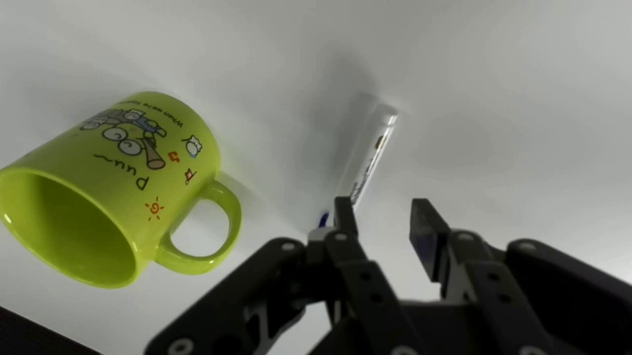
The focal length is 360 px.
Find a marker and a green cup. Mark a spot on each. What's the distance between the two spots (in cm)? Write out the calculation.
Marker: at (364, 159), depth ~ 23.7 cm
Green cup: at (124, 190), depth ~ 18.4 cm
Offset in the image plane ~ 13.0 cm
Depth offset = 23.7 - 18.4 = 5.3 cm
Total distance = sqrt(offset in the image plane**2 + depth offset**2) = sqrt(13.0**2 + 5.3**2) = 14.0 cm
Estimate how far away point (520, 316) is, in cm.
8.1
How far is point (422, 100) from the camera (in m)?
0.20
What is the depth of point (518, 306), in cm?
8.6
